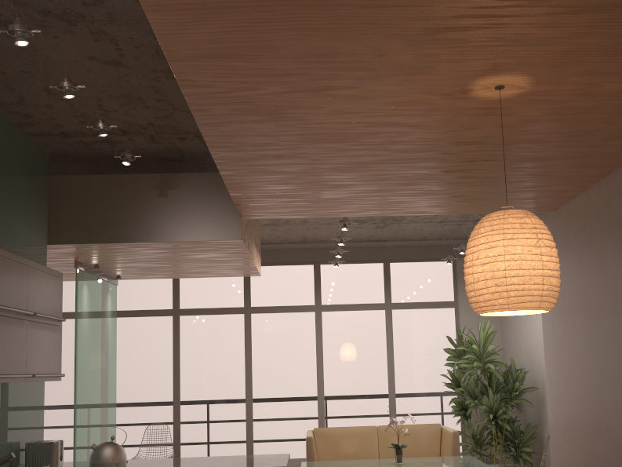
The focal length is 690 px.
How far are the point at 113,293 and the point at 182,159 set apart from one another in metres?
2.22

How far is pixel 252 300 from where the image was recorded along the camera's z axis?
32.8ft

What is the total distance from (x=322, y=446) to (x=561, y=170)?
5.15m

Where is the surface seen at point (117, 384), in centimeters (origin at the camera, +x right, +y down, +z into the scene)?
(-274, 214, 977)

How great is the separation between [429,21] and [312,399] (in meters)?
7.81

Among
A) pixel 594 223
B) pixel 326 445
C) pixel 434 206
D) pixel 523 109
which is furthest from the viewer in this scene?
pixel 326 445

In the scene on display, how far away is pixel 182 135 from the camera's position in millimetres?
5523

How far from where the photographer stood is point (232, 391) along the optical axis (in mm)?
9746

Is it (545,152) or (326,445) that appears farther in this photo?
(326,445)

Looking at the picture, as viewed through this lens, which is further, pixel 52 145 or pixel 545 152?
pixel 52 145

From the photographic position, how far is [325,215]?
18.6 ft

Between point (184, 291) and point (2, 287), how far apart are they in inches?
240

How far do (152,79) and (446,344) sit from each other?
665 cm

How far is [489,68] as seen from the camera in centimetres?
298

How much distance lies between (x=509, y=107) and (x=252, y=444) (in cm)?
736

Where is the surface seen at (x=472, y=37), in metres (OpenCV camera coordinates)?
(0.62, -0.75, 2.71)

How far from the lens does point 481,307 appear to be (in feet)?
9.51

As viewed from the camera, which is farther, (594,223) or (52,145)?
(52,145)

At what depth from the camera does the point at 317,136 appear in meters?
3.78

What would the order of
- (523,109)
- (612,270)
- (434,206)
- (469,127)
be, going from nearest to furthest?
(523,109) → (469,127) → (612,270) → (434,206)

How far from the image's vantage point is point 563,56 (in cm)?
288

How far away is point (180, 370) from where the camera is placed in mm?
9807

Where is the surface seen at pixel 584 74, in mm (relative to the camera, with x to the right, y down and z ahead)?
(1206, -696, 3061)
